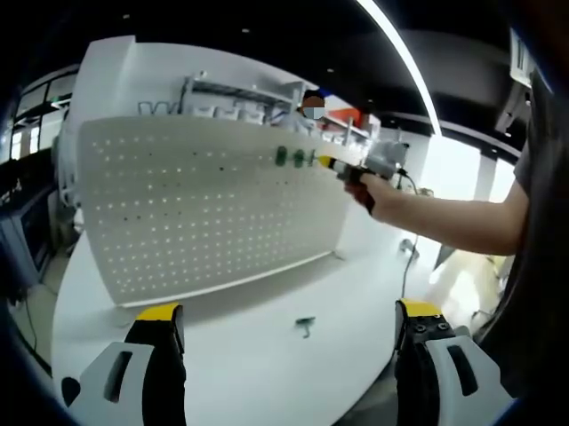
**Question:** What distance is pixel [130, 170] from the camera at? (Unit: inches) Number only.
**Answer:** 8.4

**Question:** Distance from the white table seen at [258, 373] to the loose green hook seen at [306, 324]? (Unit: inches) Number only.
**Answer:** 6.2

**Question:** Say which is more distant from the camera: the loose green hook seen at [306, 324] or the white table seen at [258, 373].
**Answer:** loose green hook

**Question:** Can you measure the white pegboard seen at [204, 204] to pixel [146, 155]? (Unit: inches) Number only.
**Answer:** 5.6

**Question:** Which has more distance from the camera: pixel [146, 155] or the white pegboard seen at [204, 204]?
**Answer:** white pegboard seen at [204, 204]

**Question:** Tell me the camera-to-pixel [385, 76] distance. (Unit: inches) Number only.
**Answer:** 89.4

